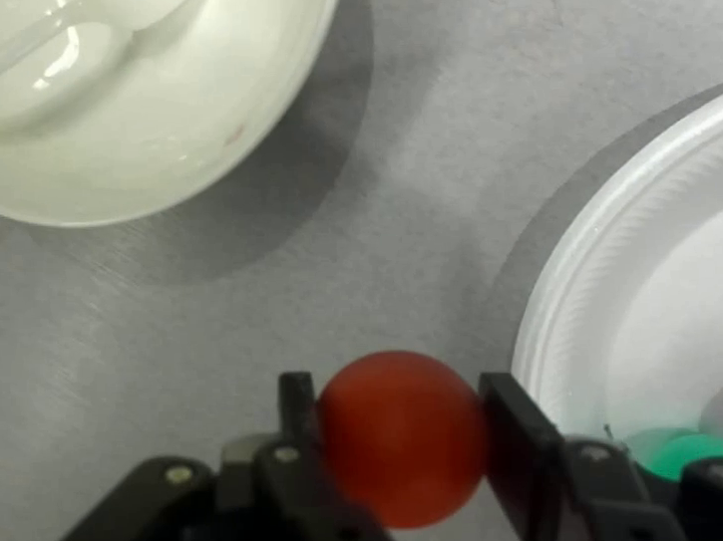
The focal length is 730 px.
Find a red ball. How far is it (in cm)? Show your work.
Pixel: (398, 406)
Edge pixels: (391, 351), (418, 526)
Apparent span = √((418 − 391)² + (526 − 351)²) = 177 px
Actual span ≈ 3.9 cm
Distance from the camera = focal length × actual span / apparent span = 730 × 3.9 / 177 = 16.1 cm
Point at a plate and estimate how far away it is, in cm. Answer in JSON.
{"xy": [713, 290], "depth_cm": 25.3}
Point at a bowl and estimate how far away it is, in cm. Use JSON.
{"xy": [123, 118], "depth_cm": 28.1}
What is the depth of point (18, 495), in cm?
36.8
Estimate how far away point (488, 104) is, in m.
0.261
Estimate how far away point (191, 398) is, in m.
0.327
